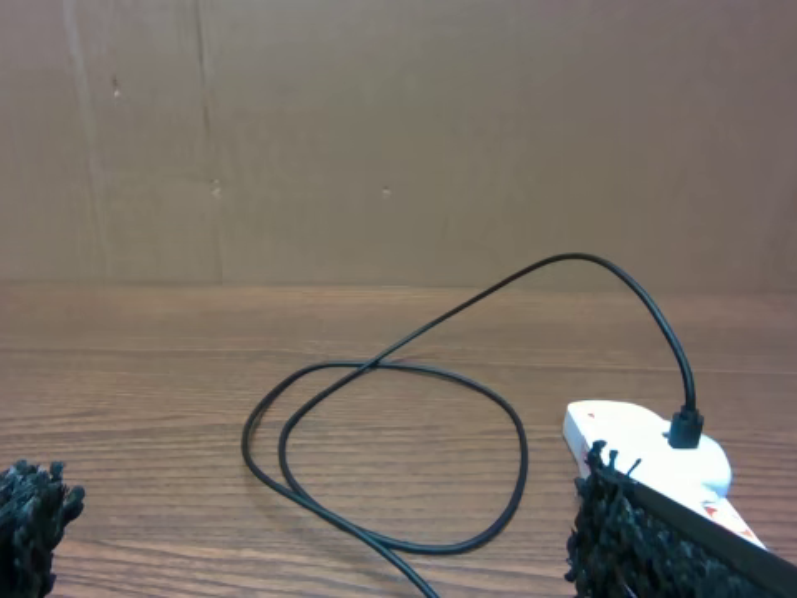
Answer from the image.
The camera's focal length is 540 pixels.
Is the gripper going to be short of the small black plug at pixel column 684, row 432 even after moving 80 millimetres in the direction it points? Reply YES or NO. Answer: YES.
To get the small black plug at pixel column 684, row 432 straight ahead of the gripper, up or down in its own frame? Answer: Down.
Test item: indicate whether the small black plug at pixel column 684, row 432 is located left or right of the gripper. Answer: right
